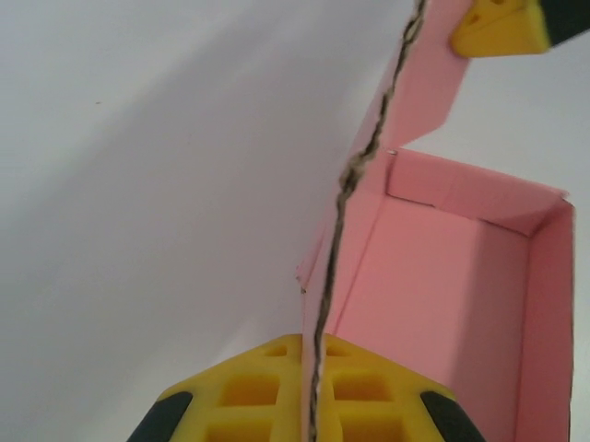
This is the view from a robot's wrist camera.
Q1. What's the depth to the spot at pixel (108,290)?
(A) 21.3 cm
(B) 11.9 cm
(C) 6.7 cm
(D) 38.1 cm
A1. A

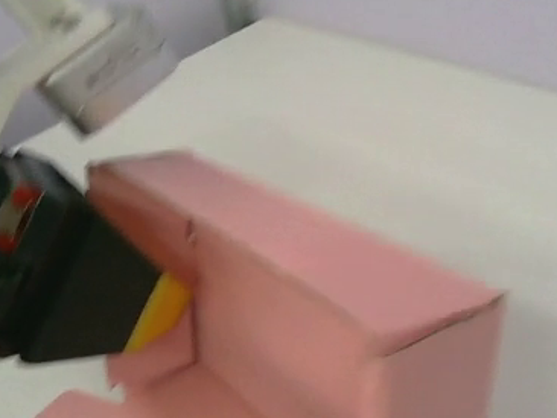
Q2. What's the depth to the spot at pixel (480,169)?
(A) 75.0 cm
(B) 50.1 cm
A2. B

